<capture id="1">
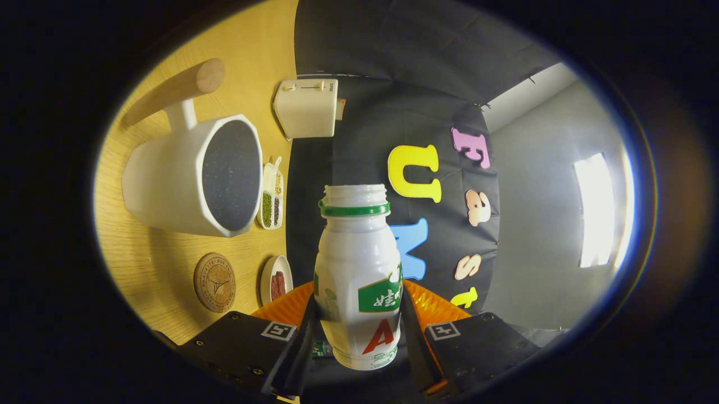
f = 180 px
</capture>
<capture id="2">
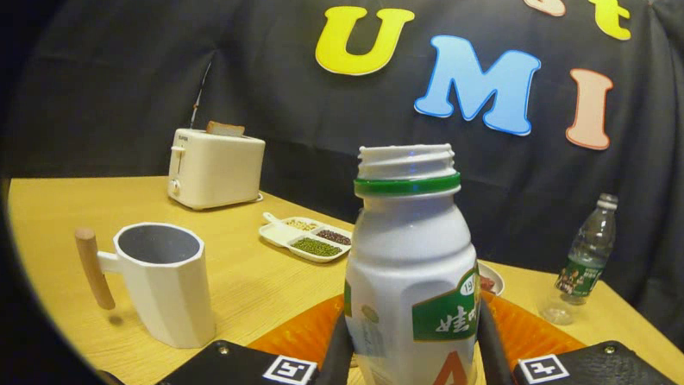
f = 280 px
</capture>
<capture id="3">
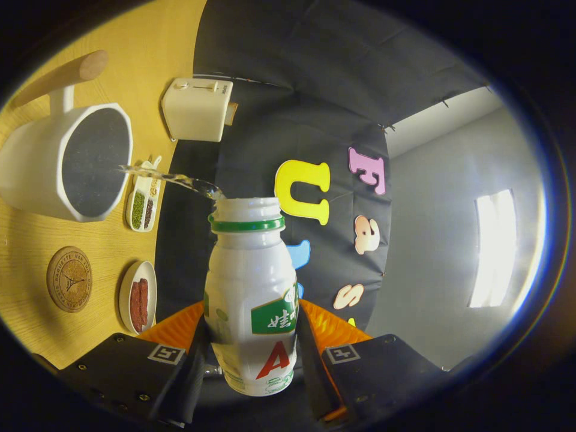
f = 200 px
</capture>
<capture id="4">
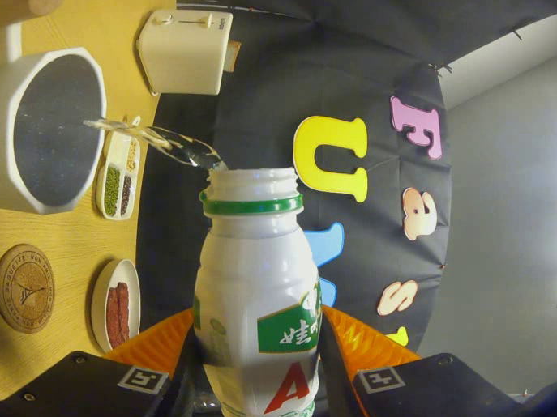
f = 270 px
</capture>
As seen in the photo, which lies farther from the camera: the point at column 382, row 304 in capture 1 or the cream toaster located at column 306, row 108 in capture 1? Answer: cream toaster located at column 306, row 108 in capture 1
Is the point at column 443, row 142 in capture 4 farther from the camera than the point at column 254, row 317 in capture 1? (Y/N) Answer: Y
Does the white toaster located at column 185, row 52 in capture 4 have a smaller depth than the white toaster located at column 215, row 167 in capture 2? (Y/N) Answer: Y
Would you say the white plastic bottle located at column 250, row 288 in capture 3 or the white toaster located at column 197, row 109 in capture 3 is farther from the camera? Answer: white toaster
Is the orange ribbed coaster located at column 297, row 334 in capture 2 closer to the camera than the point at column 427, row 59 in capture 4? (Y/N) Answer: Y
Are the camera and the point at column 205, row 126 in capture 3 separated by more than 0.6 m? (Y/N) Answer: N
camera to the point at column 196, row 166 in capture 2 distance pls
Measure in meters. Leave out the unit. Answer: 0.542
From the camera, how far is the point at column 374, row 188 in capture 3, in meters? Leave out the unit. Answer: 1.290
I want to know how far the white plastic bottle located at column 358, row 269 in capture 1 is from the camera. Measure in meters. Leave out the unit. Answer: 0.091
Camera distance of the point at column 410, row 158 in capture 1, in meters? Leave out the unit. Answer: 0.957
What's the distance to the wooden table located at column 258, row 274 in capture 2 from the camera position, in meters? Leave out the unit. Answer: 0.363
